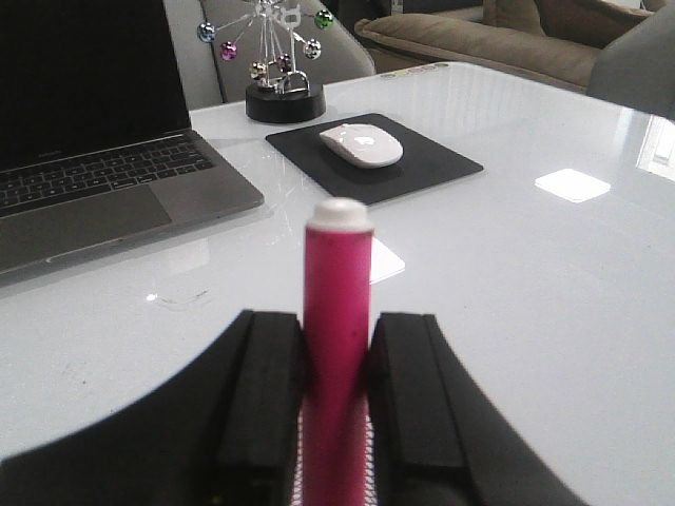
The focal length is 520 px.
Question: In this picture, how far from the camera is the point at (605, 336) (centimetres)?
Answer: 32.7 cm

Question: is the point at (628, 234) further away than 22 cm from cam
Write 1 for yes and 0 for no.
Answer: 1

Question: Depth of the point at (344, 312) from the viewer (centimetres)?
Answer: 10.7 cm

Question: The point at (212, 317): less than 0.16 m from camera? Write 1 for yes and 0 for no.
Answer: 0

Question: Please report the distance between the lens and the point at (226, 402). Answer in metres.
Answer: 0.083 m

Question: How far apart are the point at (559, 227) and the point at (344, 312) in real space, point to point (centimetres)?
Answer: 38.1 cm

